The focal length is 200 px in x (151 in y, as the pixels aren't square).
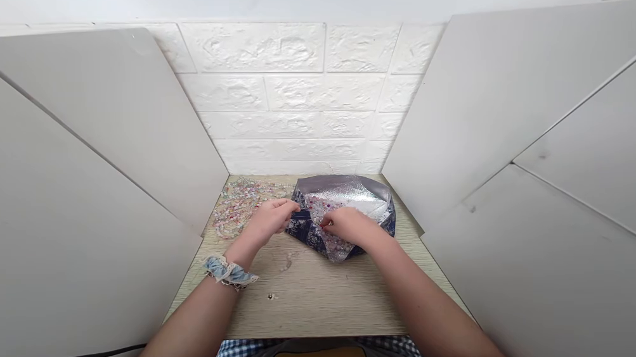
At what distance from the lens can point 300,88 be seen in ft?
1.16

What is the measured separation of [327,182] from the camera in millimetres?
426

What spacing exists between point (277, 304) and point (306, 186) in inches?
11.32

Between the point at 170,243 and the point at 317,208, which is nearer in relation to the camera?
the point at 170,243

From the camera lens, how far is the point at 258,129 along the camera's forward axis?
0.41 meters

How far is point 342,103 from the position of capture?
0.38m

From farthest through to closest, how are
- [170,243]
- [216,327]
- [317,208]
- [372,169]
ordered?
[372,169] → [317,208] → [170,243] → [216,327]

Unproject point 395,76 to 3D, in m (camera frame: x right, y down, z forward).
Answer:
(0.124, -0.215, 0.347)

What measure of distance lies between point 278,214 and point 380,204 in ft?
0.80

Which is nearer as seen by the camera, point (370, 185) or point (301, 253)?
point (301, 253)

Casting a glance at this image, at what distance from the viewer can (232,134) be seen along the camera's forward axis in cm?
42.1

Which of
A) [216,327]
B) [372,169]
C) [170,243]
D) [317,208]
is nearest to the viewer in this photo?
[216,327]

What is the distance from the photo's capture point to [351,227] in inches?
11.47

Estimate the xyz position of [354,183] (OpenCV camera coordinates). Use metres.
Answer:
(0.079, 0.016, 0.438)

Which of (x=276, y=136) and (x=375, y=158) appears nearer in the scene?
(x=276, y=136)

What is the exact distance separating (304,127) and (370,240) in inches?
11.80

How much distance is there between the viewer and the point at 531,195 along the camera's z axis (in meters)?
0.20

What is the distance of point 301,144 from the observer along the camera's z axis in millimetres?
448

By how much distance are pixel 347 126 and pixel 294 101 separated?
118 mm

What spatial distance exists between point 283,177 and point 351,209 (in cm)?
24.6

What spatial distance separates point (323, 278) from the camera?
299 millimetres

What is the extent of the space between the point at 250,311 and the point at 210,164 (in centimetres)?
34.9

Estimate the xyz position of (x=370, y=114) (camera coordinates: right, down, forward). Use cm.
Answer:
(9.8, -16.0, 40.0)
